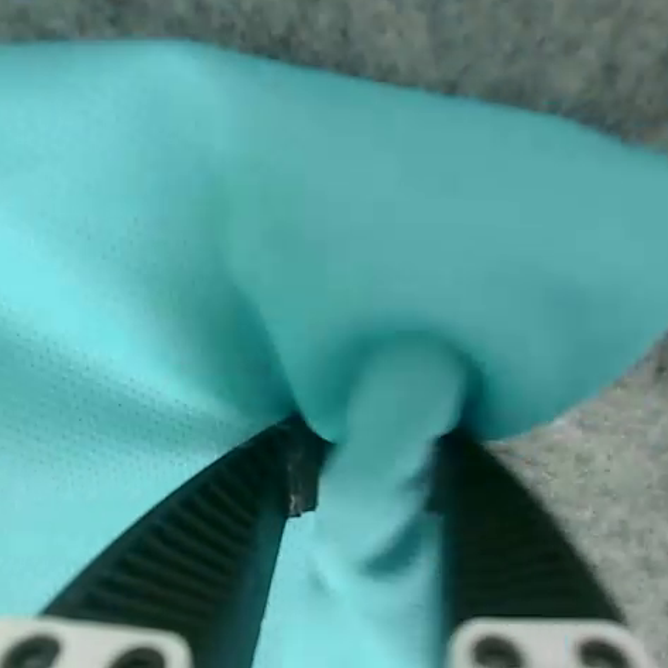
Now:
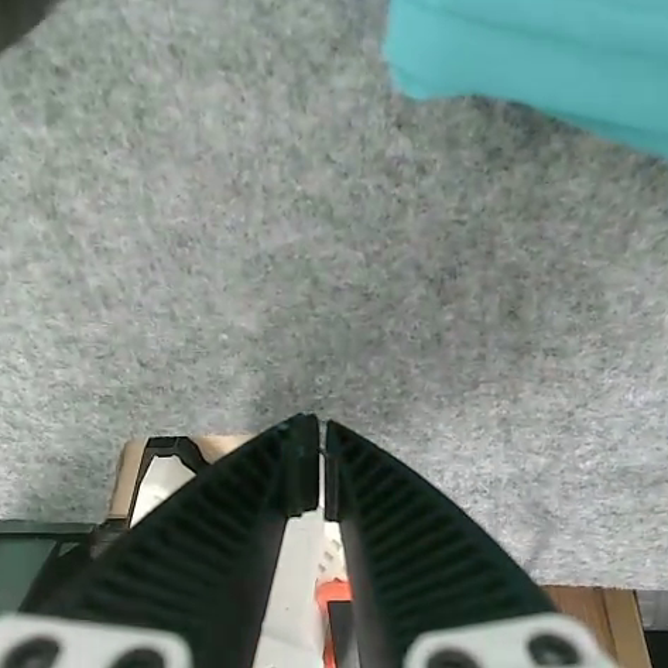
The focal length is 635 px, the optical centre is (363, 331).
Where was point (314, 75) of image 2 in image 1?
out of view
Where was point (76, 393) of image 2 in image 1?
out of view
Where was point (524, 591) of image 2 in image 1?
on the gripper
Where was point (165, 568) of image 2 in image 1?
on the gripper
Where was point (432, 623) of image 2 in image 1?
on the gripper
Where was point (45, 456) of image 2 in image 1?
out of view
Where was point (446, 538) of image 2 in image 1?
on the gripper
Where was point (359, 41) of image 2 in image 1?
out of view
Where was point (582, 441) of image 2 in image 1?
out of view
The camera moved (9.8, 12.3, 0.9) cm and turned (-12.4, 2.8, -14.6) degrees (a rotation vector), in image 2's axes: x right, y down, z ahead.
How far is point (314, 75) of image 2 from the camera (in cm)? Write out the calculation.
Same point in image 1: out of view, so can't triangulate
Depth by eye ≈ 15.1 cm
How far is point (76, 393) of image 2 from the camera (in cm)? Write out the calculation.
Same point in image 1: out of view, so can't triangulate
Depth by eye ≈ 22.7 cm
